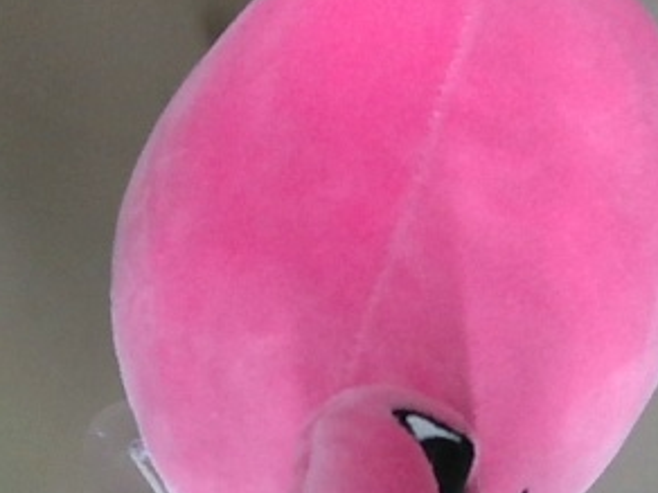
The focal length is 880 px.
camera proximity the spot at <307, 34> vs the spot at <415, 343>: the spot at <415, 343>
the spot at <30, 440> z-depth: 73.0 cm
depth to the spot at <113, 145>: 57.3 cm
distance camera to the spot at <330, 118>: 18.8 cm
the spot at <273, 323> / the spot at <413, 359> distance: 3.0 cm
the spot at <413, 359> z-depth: 16.8 cm
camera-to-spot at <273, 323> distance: 17.7 cm
